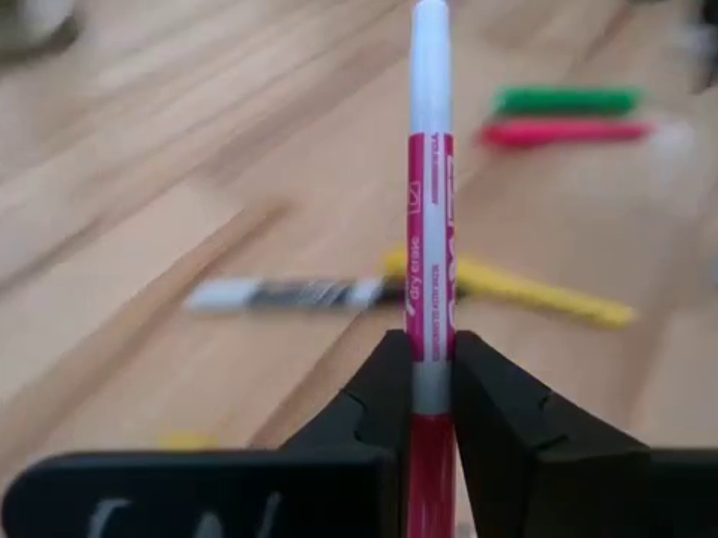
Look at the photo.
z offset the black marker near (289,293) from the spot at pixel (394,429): 0.185 m
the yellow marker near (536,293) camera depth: 0.258 m
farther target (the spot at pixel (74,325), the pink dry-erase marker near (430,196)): the spot at pixel (74,325)
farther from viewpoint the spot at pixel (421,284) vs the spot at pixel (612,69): the spot at pixel (612,69)
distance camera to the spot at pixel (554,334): 0.248 m
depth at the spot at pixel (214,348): 0.230 m
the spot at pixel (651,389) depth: 0.235 m
